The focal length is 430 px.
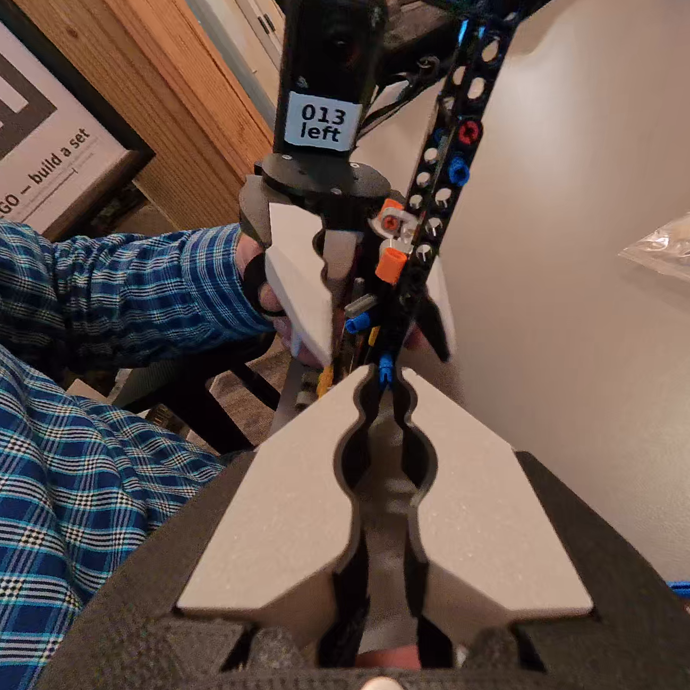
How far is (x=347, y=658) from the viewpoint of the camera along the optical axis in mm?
152

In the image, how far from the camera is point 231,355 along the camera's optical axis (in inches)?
16.60

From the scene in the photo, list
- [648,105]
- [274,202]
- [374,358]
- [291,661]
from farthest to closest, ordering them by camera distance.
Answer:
1. [648,105]
2. [274,202]
3. [374,358]
4. [291,661]

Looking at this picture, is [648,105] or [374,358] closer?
[374,358]

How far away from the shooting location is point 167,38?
2.161 ft

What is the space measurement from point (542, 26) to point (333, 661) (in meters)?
0.770

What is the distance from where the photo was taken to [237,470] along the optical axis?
8.8cm

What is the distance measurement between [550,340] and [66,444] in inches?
10.52

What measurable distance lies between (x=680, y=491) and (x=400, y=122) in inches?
27.28

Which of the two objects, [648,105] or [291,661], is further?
[648,105]

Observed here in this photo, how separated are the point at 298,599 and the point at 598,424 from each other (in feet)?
0.510

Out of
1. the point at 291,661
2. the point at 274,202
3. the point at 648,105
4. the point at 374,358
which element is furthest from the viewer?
the point at 648,105

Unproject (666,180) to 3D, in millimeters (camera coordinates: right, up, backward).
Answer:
(191, 95, -253)

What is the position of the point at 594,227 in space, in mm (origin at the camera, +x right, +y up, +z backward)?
(153, 70, -260)

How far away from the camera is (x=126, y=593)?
2.52 inches

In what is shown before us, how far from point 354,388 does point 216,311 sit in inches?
9.83

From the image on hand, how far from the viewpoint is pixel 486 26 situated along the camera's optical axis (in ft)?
0.363

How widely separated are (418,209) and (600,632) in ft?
0.384

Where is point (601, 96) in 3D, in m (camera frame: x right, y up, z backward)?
(0.218, 0.205, -0.377)

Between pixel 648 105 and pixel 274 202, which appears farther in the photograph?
pixel 648 105

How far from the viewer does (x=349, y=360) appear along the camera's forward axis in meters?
0.164

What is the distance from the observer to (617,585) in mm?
58

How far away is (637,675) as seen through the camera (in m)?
0.046
